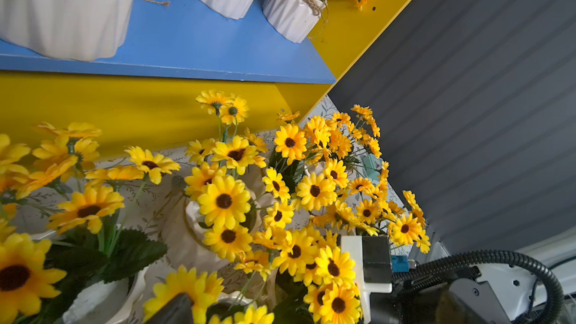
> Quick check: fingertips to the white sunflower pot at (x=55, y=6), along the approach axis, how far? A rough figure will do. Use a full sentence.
The approach depth from the fingertips to the white sunflower pot at (x=55, y=6) is about 4 inches.
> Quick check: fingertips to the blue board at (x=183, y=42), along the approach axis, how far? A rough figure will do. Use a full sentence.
The approach depth from the fingertips to the blue board is about 9 inches.
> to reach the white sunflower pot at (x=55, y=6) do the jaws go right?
No
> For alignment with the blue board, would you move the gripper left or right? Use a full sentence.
In this image, the blue board sits on the gripper's left.
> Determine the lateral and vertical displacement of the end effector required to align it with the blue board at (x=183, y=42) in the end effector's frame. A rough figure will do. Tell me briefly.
Shift 6 inches to the left and 3 inches up.
